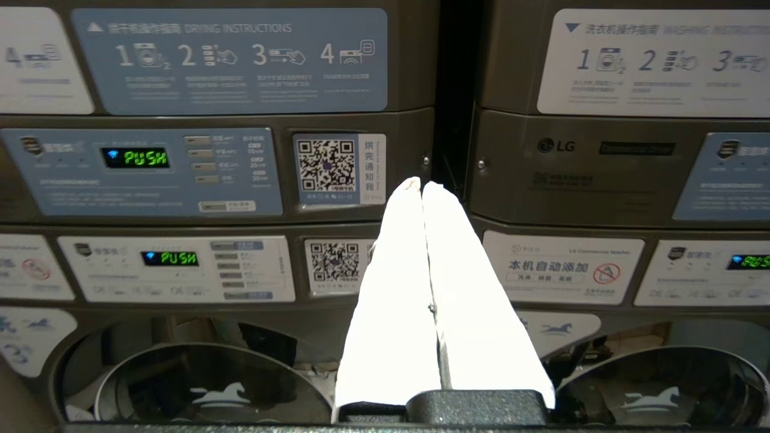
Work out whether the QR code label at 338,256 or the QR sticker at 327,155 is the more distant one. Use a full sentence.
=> Of the pair the QR code label at 338,256 and the QR sticker at 327,155, the one farther out is the QR code label.
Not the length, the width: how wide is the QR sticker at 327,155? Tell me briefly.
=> The width of the QR sticker at 327,155 is 62 mm.
